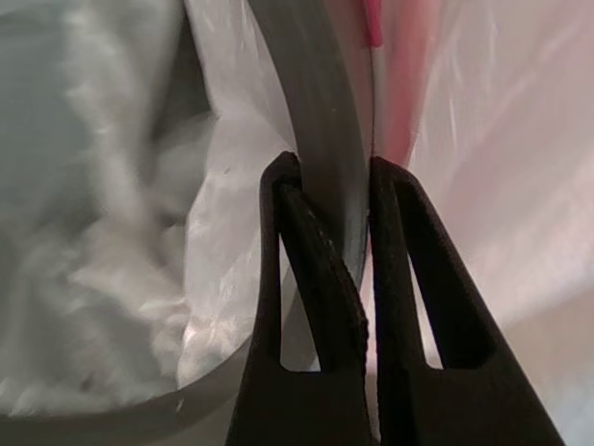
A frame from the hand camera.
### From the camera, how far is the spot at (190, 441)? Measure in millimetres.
181 millimetres

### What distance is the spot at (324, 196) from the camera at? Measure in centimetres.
11.8 centimetres

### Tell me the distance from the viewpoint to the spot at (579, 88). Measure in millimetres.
389 millimetres

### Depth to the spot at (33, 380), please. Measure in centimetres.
20.9 centimetres

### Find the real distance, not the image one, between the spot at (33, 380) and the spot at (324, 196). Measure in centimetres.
14.3 centimetres

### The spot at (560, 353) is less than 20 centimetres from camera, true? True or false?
false

